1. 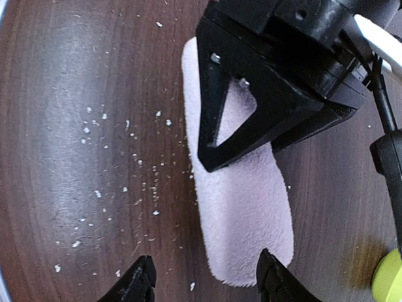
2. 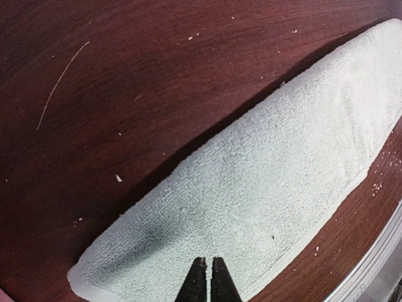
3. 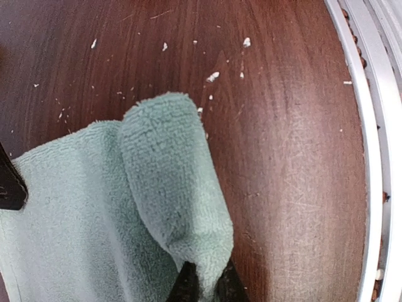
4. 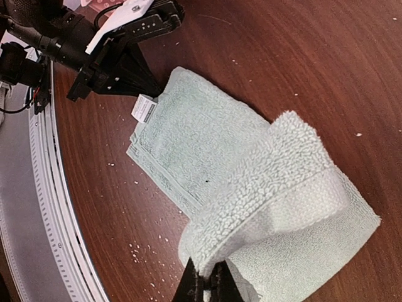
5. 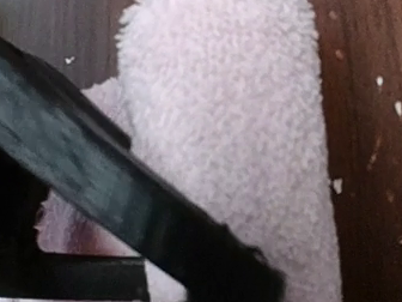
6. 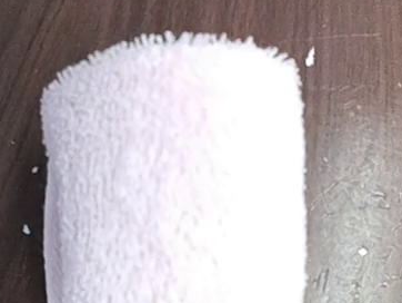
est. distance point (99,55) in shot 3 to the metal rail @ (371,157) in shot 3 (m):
0.20
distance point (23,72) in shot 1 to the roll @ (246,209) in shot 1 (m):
0.20
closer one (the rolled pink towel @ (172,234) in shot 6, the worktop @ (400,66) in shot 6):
rolled pink towel
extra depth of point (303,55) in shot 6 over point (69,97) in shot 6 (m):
0.06
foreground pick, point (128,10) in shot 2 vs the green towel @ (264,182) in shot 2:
point (128,10) in shot 2
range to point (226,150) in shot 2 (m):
0.12
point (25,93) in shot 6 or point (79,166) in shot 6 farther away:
point (25,93) in shot 6
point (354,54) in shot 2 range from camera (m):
0.15
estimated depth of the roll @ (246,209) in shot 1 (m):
0.12
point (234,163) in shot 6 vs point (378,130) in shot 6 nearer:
point (234,163) in shot 6
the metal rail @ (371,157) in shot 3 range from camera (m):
0.10
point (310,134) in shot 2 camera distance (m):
0.14
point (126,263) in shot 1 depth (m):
0.15
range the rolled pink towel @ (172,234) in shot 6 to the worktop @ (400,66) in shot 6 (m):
0.13
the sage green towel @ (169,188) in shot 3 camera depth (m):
0.09
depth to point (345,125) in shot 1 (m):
0.21
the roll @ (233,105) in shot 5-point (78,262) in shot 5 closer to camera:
roll @ (233,105) in shot 5
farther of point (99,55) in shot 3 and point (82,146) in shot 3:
point (99,55) in shot 3
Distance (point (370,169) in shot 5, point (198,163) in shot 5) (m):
0.04
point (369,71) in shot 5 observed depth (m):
0.09
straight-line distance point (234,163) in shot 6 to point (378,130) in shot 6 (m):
0.09
